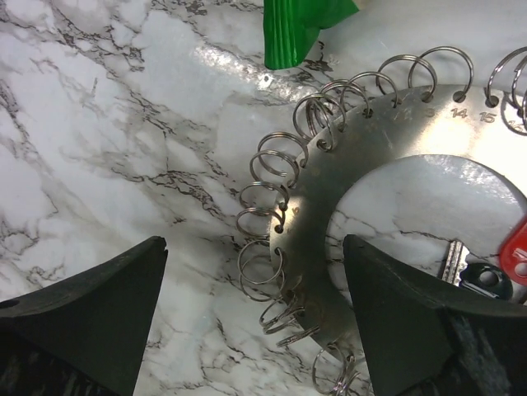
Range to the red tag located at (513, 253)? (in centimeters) 13.4 centimetres
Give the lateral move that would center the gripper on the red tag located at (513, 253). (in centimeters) 11.0 centimetres to the right
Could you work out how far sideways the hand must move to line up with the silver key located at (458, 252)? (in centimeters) 9.0 centimetres to the right
